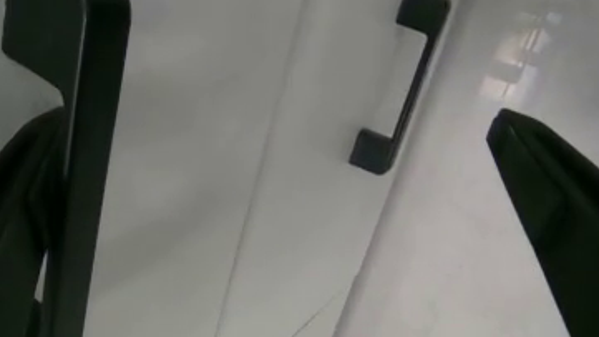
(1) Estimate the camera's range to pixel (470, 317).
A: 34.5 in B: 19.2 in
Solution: B
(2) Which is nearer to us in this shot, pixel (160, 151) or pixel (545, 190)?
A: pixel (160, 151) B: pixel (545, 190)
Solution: B
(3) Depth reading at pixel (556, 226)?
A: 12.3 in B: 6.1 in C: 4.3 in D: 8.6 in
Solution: C
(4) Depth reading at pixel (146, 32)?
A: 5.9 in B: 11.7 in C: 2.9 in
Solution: A
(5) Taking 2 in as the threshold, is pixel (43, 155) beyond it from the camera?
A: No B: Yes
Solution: B
